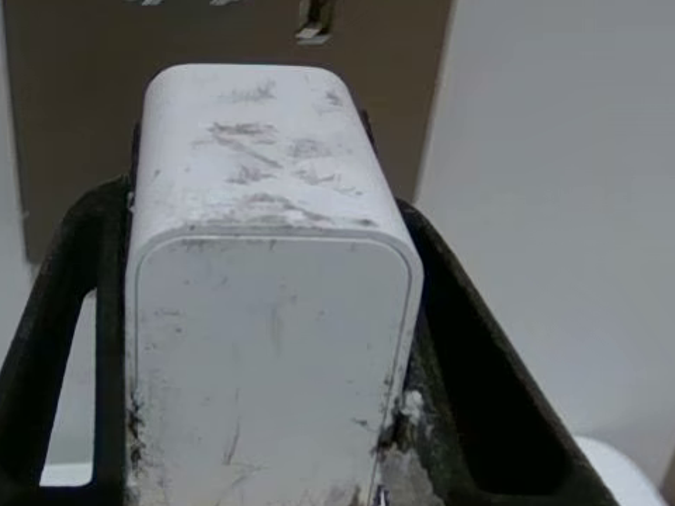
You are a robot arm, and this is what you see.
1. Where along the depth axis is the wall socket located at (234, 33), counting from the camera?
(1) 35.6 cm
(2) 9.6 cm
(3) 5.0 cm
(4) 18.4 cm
(4)
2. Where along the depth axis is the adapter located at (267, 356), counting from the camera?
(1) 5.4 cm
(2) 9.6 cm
(2)
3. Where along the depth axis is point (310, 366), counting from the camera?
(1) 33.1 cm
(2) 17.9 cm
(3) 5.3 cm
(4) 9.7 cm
(4)
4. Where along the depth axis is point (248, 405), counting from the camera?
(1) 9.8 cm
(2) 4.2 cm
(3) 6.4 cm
(1)
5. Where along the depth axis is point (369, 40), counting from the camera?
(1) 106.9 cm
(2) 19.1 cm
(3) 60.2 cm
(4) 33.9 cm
(2)
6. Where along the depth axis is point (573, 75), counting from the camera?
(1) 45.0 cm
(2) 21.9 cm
(2)
